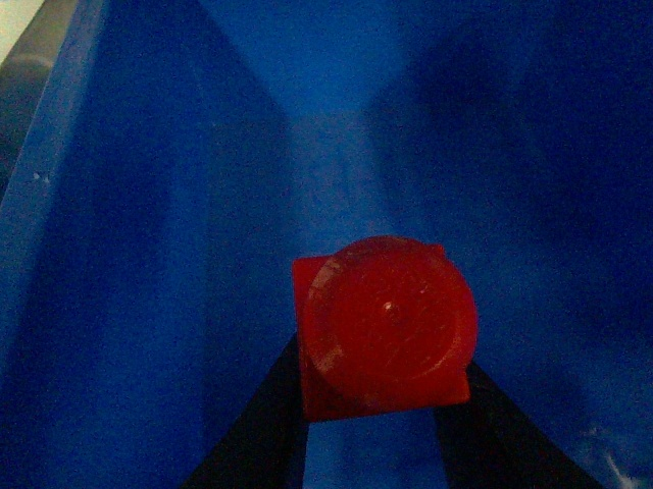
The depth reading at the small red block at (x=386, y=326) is 6.8 cm.
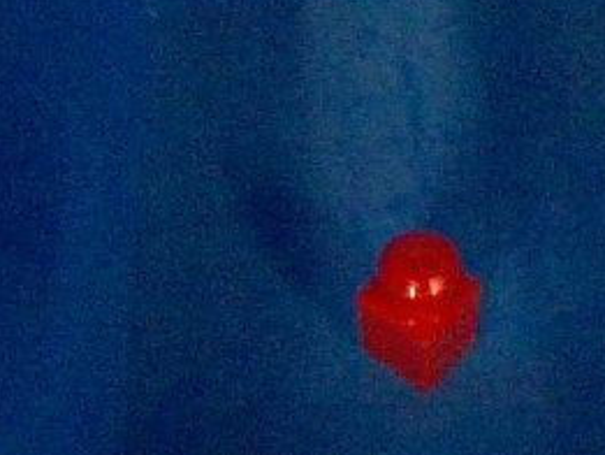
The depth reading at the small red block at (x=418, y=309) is 29.8 cm.
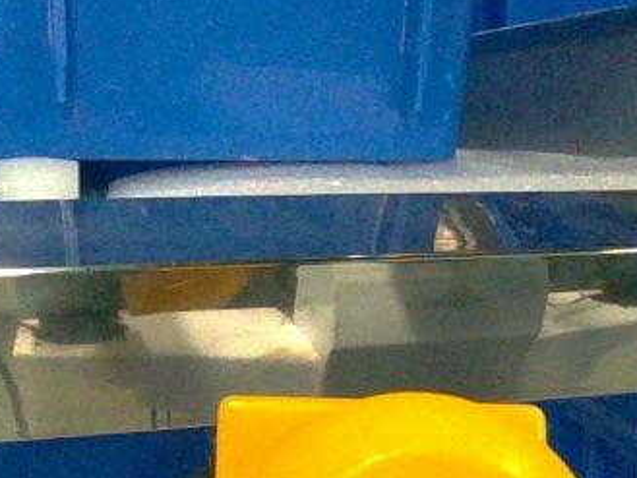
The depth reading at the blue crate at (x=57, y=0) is 20.2 cm.
